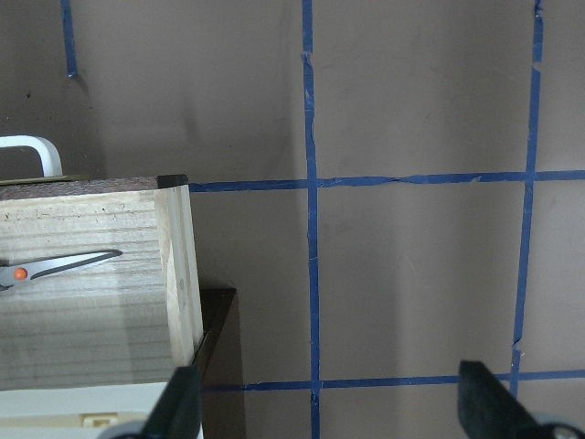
How far off is the point at (316, 328) from the point at (269, 220), in centimetres?
about 13.8 cm

Which is farther away in this picture, the point at (52, 282) or the point at (269, 220)?
the point at (269, 220)

Is the point at (143, 399) farther from the camera than the point at (399, 342), or is it the other way around?
the point at (399, 342)

Looking at this photo, what's the depth of the point at (551, 328), in centimetres?
about 49.6 cm

does the camera sit more than 20 cm from the point at (425, 251)
Yes or no?
yes

Using depth, how far is the point at (143, 399) from the point at (425, 251), in centimetres?
about 33.3 cm

camera to the point at (316, 328) distance pls
Give it in centimetres.
about 49.2 cm

